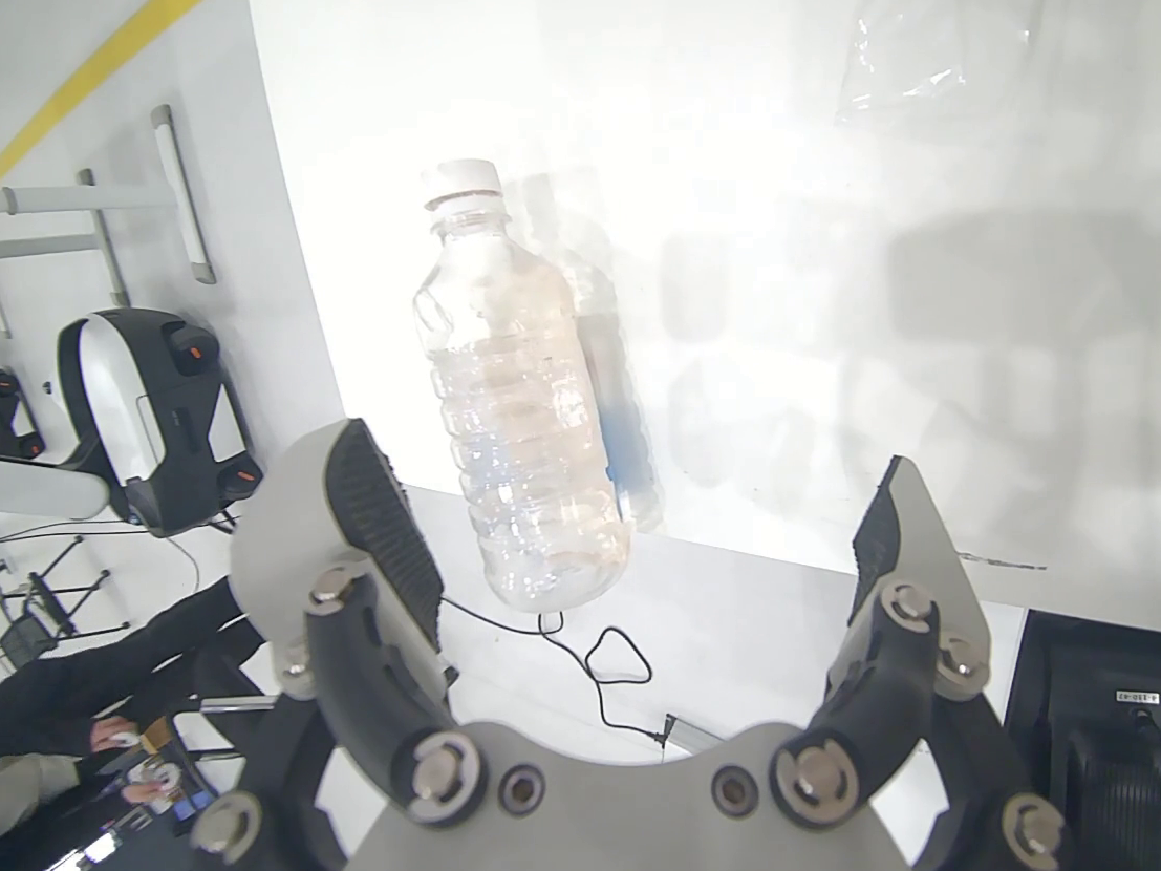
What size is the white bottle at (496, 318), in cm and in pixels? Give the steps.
Physical span ≈ 18.0 cm
Endpoints: (458, 161), (567, 608)
Span in pixels = sqrt((567 - 458)^2 + (608 - 161)^2) = 460 px
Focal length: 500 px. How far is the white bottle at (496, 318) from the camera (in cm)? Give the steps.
Distance from the camera = focal length * physical span / span in pixels = 500 * 18.0 / 460 = 19.6 cm
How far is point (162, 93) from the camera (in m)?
1.269
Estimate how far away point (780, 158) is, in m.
0.171
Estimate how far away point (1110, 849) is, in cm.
47.8
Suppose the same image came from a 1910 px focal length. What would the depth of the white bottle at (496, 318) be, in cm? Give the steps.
Distance from the camera = focal length * physical span / span in pixels = 1910 * 18.0 / 460 = 74.7 cm
